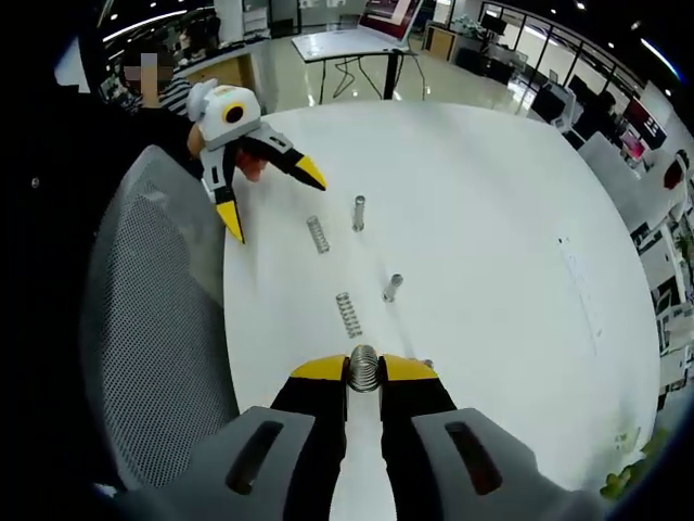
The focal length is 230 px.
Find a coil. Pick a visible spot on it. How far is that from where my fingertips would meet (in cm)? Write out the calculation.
Where the fingertips would meet: at (362, 362), depth ≈ 12.5 cm
Coil: at (345, 306), depth ≈ 26.6 cm
Forward = object depth - fingertip depth = 26.6 - 12.5 = 14.1 cm
Right of the fingertips ≈ -1.6 cm
Down from the fingertips ≈ -0.3 cm
Straight-line distance = sqrt(forward^2 + right^2 + down^2) = sqrt(14.1^2 + (-1.6)^2 + (-0.3)^2) = 14.2 cm
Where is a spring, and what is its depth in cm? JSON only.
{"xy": [364, 358], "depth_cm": 11.8}
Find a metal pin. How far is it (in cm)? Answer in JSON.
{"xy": [396, 281], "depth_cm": 22.1}
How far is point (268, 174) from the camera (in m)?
0.37
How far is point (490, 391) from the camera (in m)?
0.22
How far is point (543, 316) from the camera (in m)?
0.26
